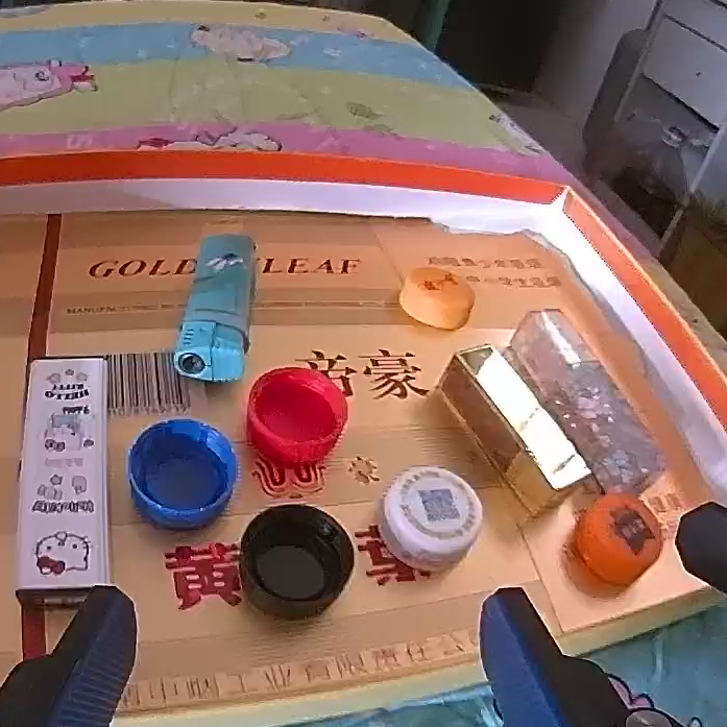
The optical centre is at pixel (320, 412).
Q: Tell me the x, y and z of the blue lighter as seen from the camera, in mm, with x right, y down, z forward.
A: (-31, -24, 193)
